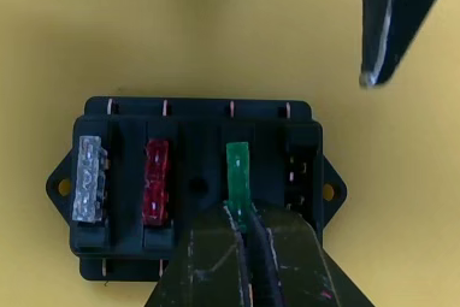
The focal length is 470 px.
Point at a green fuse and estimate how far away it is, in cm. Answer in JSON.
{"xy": [239, 170], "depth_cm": 11.0}
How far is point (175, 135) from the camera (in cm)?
12.1
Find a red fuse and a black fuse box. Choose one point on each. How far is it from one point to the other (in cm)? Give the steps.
Red fuse: at (155, 183), depth ≈ 11.4 cm
Black fuse box: at (178, 206), depth ≈ 12.0 cm
Difference in the image plane ≈ 0.8 cm
Depth difference = 12.0 − 11.4 = 0.6 cm
Distance = √(difference in the image plane² + depth difference²) = √(0.8² + 0.6²) = 1.0 cm
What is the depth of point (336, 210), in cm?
13.1
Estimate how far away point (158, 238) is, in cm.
11.8
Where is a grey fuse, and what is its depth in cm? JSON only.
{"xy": [89, 181], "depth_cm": 11.5}
